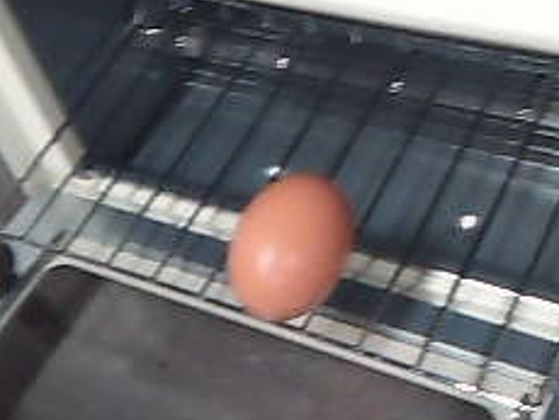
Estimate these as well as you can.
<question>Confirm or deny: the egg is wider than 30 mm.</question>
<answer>yes</answer>
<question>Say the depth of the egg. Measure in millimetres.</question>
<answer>409</answer>
